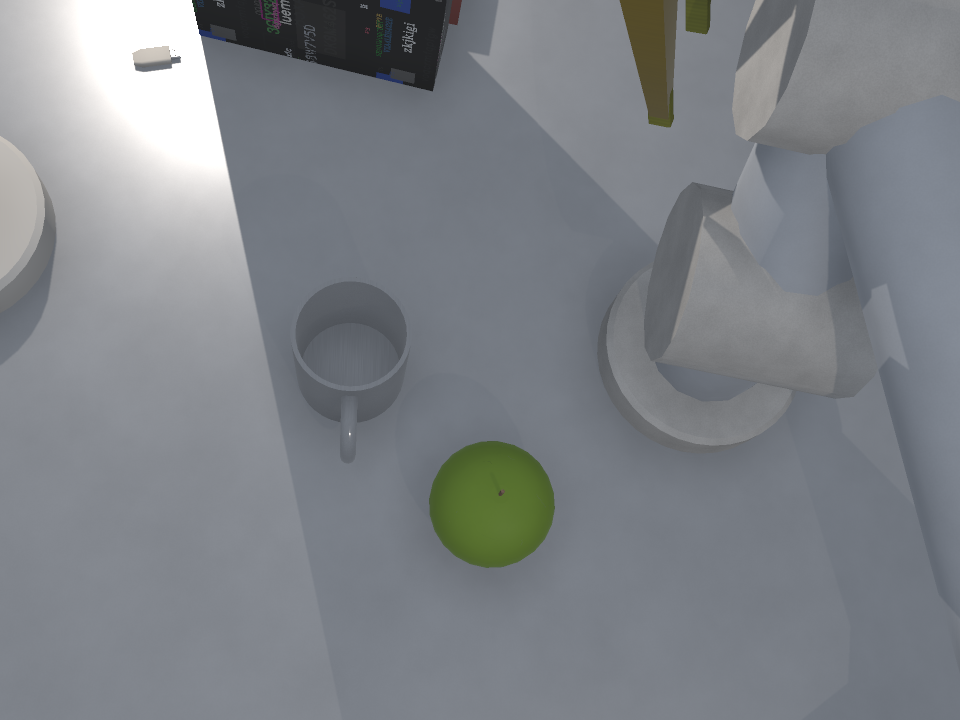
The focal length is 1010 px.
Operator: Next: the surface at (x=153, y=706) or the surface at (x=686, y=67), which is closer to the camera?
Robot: The surface at (x=153, y=706) sits closer.
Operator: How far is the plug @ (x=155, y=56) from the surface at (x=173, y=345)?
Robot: I get 0.225 metres.
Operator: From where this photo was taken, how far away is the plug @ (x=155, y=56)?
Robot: Looks like 0.750 metres.
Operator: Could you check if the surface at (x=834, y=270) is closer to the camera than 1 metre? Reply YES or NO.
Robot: YES
